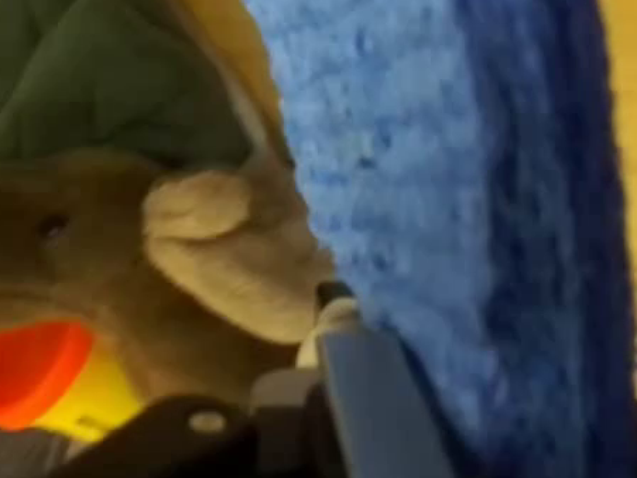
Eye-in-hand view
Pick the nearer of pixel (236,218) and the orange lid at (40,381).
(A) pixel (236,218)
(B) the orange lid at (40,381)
(A) pixel (236,218)
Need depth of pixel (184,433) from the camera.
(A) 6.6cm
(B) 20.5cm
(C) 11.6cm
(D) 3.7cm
(C) 11.6cm
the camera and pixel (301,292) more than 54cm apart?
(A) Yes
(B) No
(B) No
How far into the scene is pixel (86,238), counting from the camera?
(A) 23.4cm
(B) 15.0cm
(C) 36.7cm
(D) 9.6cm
(A) 23.4cm
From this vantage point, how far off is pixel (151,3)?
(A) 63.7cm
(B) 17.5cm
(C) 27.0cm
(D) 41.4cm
(C) 27.0cm
